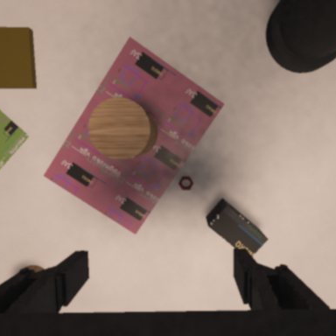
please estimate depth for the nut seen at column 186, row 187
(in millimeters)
approximately 273 mm
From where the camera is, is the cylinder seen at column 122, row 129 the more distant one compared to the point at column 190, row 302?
nope
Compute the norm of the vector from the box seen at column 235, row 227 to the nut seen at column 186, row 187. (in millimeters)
approximately 75 mm
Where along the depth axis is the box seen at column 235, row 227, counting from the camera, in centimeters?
approximately 24.5 cm
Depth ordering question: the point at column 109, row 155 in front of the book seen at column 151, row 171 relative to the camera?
yep
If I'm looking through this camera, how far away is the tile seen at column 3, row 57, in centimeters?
approximately 27.2 cm
